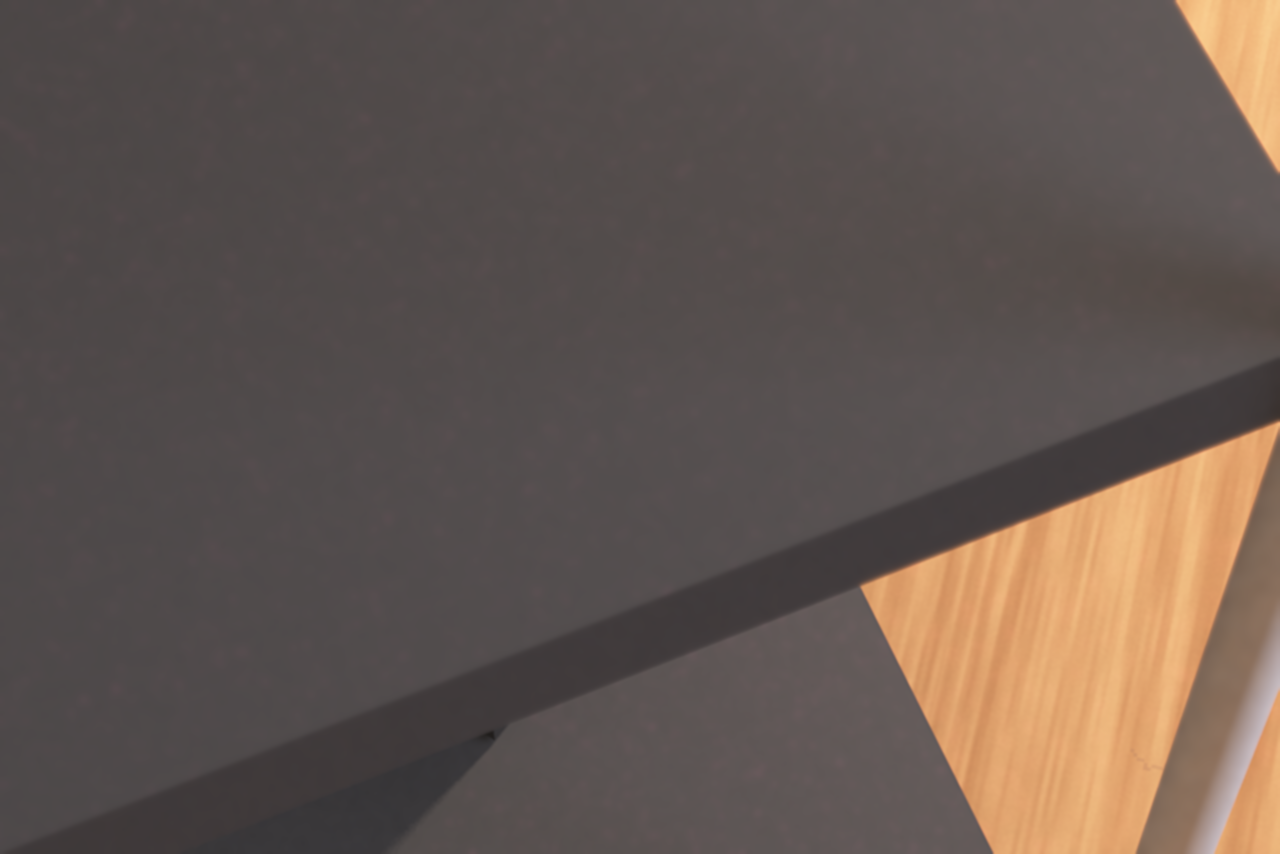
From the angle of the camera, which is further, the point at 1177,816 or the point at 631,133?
the point at 1177,816

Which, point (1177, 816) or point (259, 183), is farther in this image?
point (1177, 816)

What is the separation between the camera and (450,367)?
325 millimetres

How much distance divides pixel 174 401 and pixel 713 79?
6.3cm

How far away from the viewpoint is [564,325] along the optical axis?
32.7cm

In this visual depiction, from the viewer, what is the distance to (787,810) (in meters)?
0.554

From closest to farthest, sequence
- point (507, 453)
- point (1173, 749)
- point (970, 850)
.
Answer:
point (507, 453) → point (1173, 749) → point (970, 850)

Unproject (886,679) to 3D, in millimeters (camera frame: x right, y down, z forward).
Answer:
(41, 42, 564)

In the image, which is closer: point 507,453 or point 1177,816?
point 507,453

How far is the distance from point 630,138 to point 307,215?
0.033 m

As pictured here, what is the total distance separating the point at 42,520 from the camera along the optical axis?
0.317 m

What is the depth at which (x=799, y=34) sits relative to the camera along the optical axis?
342 millimetres

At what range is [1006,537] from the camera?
23.35 inches

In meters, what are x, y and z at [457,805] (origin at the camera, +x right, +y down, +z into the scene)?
(-0.030, 0.061, 0.555)

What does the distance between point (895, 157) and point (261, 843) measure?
0.825 feet

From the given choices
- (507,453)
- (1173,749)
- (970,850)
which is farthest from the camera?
(970,850)

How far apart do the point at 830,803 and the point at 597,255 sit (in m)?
0.240

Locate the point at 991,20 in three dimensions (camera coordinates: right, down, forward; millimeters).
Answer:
(35, -41, 342)

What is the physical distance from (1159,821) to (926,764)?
123 millimetres

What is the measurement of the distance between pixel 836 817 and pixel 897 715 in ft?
0.068

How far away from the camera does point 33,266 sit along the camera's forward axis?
1.083ft

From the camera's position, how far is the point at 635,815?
55.4 cm

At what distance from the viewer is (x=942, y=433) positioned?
0.321 meters
